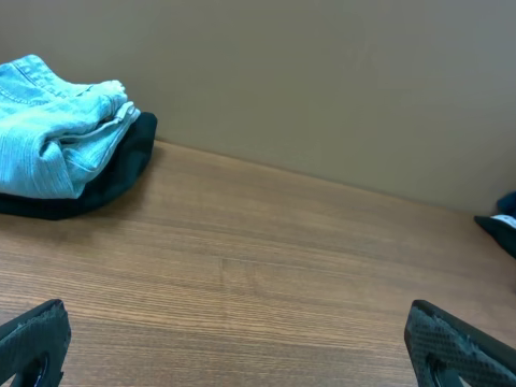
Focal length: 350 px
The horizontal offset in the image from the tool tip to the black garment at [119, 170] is 14.2 cm left.
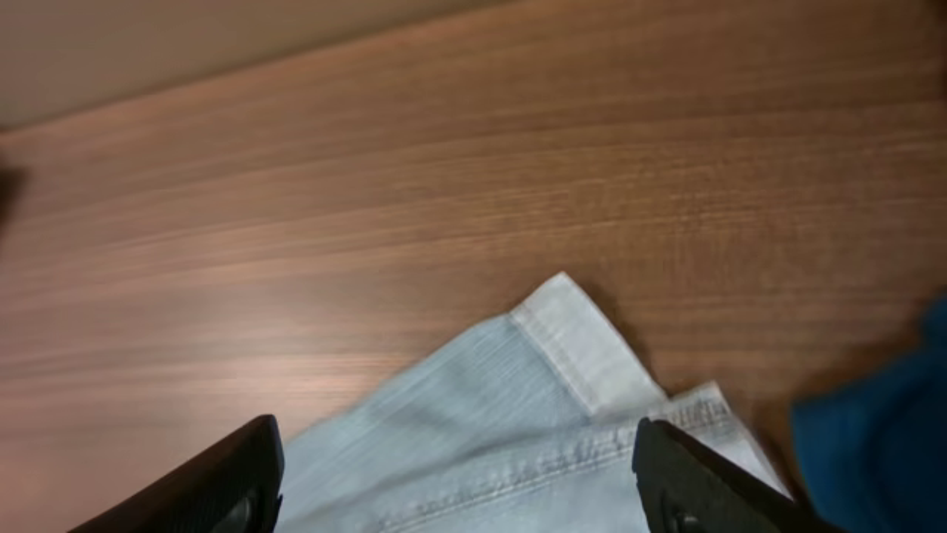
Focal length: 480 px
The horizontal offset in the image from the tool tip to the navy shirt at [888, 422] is 15.9 cm right.
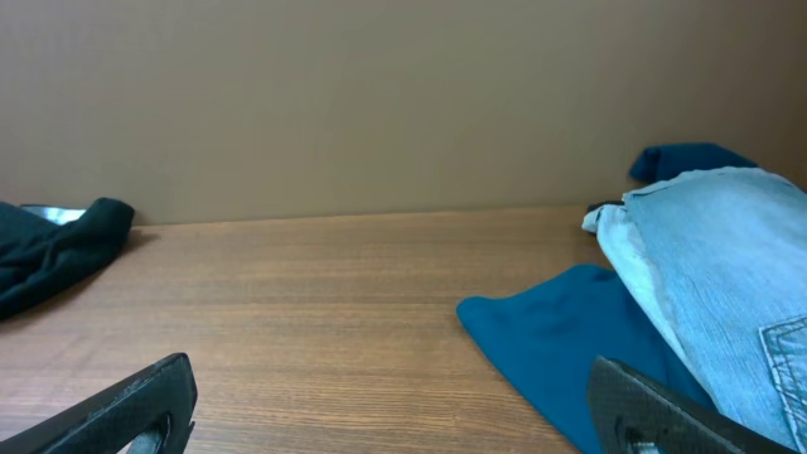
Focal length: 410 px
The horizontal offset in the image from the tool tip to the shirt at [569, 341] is 13.6 cm right.
